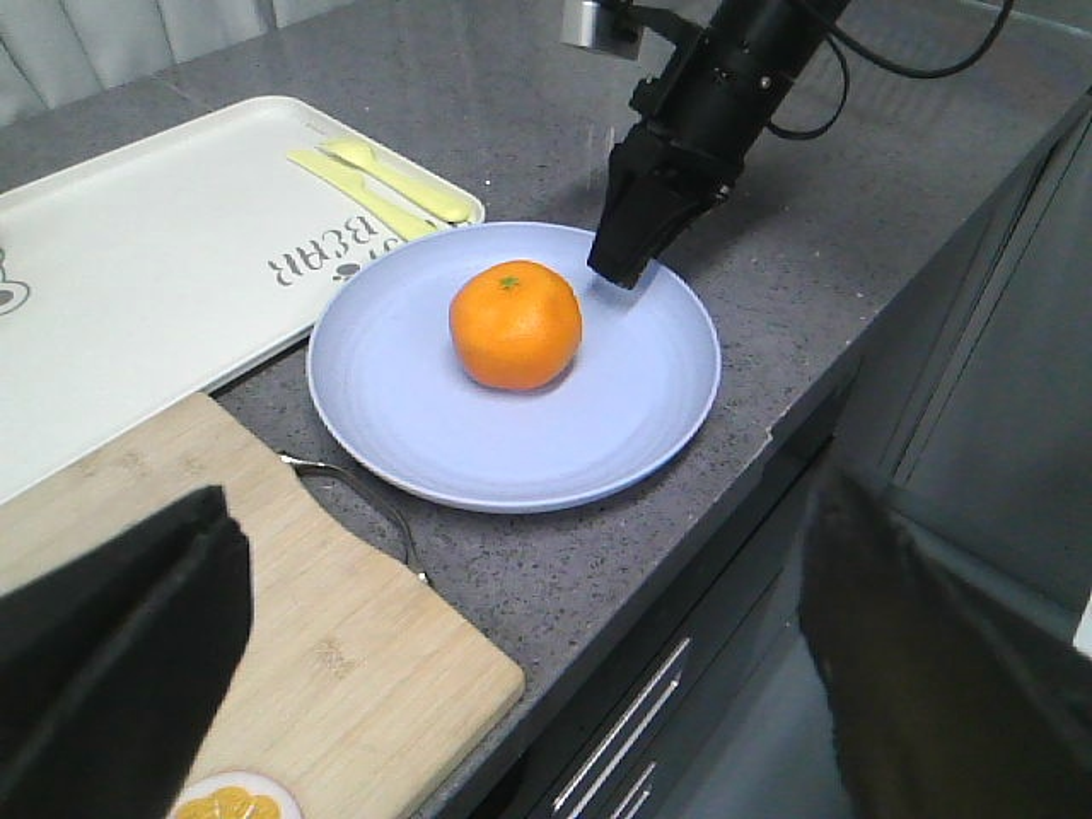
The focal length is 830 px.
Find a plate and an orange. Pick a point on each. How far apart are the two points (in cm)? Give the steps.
Plate: at (464, 444), depth: about 44.1 cm
Orange: at (514, 316), depth: about 43.2 cm
Gap across the image: about 7.2 cm
Depth gap = 44.1 - 43.2 = 0.9 cm
Total distance = sqrt(gap across the image^2 + depth gap^2) = sqrt(7.2^2 + 0.9^2) = 7.3 cm
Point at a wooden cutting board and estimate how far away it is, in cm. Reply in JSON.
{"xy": [365, 686], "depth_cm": 33.3}
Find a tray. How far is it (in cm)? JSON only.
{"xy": [173, 260], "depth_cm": 55.2}
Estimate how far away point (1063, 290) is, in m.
1.006
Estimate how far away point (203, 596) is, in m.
0.089
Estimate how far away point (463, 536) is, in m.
0.405
